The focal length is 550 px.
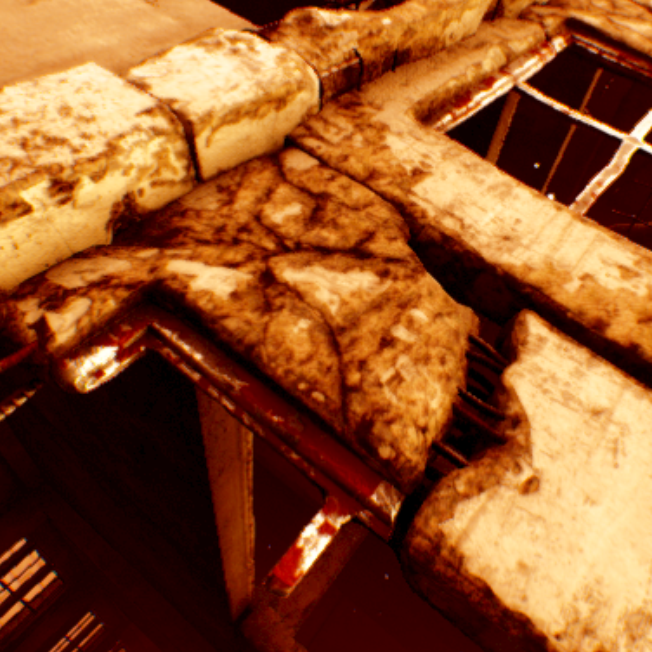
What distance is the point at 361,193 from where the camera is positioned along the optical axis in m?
1.67

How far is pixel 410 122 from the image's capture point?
6.20ft

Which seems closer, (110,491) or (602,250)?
(602,250)

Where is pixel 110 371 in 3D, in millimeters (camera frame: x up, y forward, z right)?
(-91, 1356, -469)

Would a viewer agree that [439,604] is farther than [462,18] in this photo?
No

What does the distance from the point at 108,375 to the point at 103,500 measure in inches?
278

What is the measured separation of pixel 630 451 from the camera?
1211mm

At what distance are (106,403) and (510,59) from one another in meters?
3.49

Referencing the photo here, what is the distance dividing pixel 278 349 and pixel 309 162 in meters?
0.71

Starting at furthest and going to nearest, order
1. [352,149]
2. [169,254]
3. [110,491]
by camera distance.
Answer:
[110,491]
[352,149]
[169,254]

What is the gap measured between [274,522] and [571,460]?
14893 mm

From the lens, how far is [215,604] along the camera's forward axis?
684 cm

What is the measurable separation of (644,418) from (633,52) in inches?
91.8

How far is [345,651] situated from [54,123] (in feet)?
50.0

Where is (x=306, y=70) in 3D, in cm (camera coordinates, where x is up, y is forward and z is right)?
(83, 172, -6)

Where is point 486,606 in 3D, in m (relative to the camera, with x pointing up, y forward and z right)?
(-0.50, 1.04, 0.30)

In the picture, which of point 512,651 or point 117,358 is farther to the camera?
point 117,358

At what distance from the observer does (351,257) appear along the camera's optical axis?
152cm

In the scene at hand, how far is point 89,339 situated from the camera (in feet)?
4.46

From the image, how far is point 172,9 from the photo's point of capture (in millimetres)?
2213

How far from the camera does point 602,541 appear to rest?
1094 mm

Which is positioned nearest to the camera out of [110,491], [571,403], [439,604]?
[439,604]

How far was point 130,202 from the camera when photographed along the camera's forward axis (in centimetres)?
147
